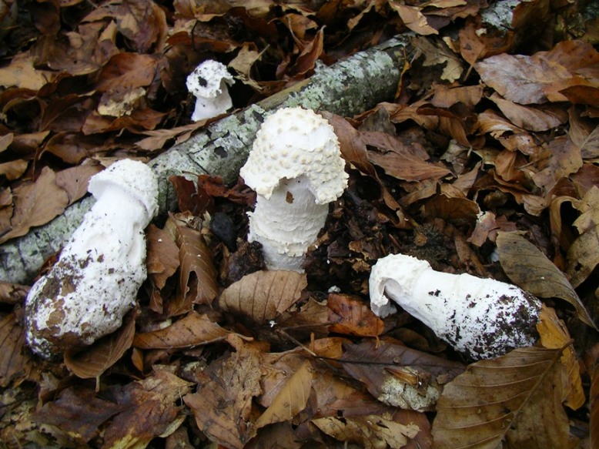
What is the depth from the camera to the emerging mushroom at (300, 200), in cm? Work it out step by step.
Opposite edges: (333, 128), (264, 259)
Real span across the view ≈ 9.9 cm
Span in the image = √((333 - 264)² + (259 - 128)²) = 148 px
Focal length ≈ 660 px
Distance from the camera = focal length · real span / span in the image = 660 · 9.9 / 148 = 44.1 cm
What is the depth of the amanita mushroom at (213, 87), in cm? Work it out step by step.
Opposite edges: (209, 59), (209, 118)
Real span across the view ≈ 5.5 cm
Span in the image = 118 - 59 = 59 px
Distance from the camera = focal length · real span / span in the image = 660 · 5.5 / 59 = 61.5 cm
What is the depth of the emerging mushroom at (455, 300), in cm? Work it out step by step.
Opposite edges: (368, 287), (538, 334)
Real span across the view ≈ 11.3 cm
Span in the image = √((538 - 368)² + (334 - 287)²) = 176 px
Distance from the camera = focal length · real span / span in the image = 660 · 11.3 / 176 = 42.4 cm
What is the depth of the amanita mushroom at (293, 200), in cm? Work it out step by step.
Opposite edges: (333, 128), (264, 259)
Real span across the view ≈ 9.9 cm
Span in the image = √((333 - 264)² + (259 - 128)²) = 148 px
Distance from the camera = focal length · real span / span in the image = 660 · 9.9 / 148 = 44.1 cm
